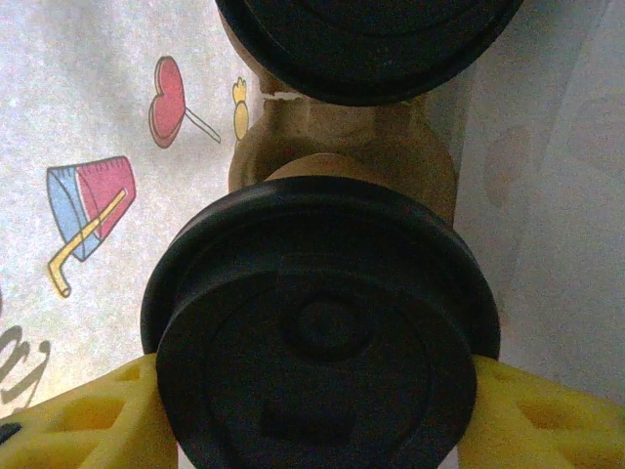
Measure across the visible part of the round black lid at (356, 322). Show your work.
Physical span ≈ 8.2 cm
Edges: (142, 322), (497, 322)
Apparent span = 497 − 142 = 355 px
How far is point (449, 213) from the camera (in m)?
0.178
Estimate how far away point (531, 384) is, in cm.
7.5
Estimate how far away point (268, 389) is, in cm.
8.1
